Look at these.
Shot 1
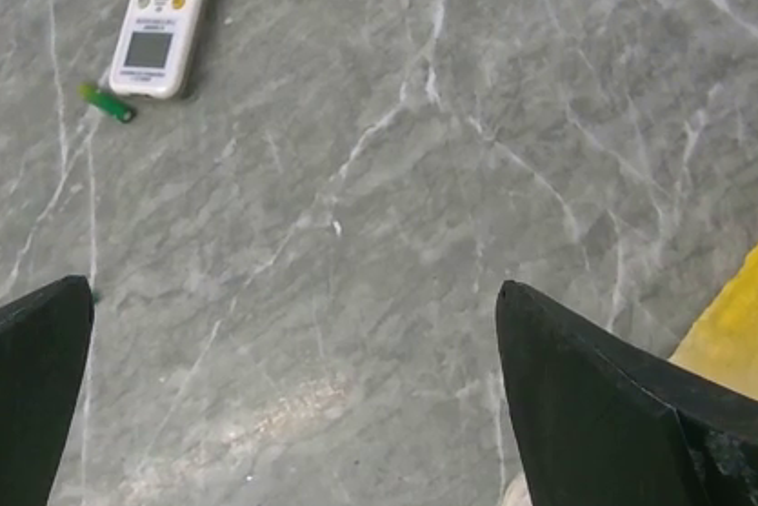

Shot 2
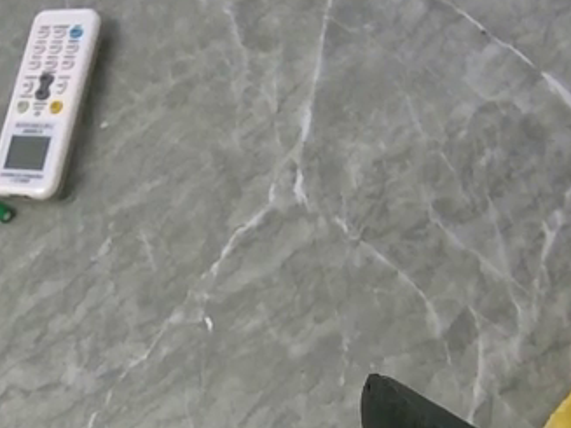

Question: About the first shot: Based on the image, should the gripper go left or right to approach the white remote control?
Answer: left

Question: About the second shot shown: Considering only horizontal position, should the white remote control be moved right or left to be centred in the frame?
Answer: right

